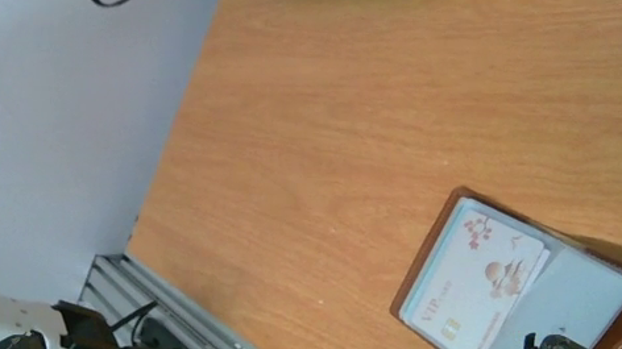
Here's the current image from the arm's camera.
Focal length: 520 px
Can u tell how long the card @ (484, 265) is
(in millimetres) Roughly is fine. 88 mm
Ignore everything else; how wide is the card @ (484, 265)? (in millimetres) Roughly is fine. 59 mm
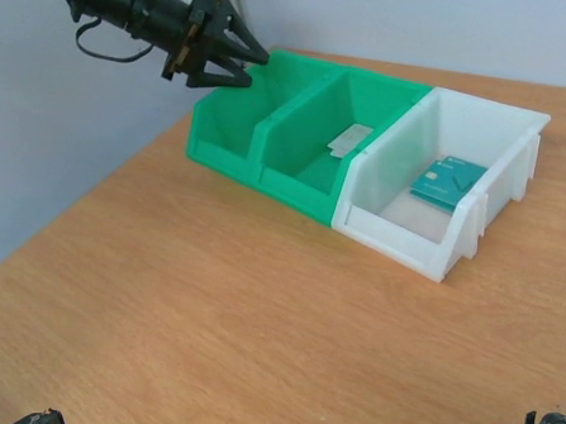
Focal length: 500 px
Ignore everything else; how wide is the white plastic bin @ (490, 134)? (in millimetres) Roughly is fine. 131 mm
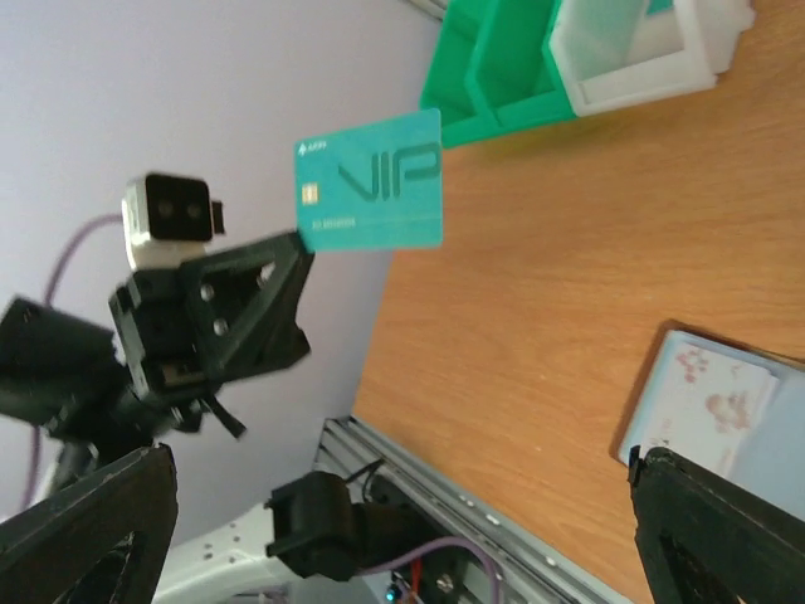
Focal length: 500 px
Ignore everything else; how wide is the teal card @ (367, 179)? (in millimetres) Roughly is fine. 53 mm
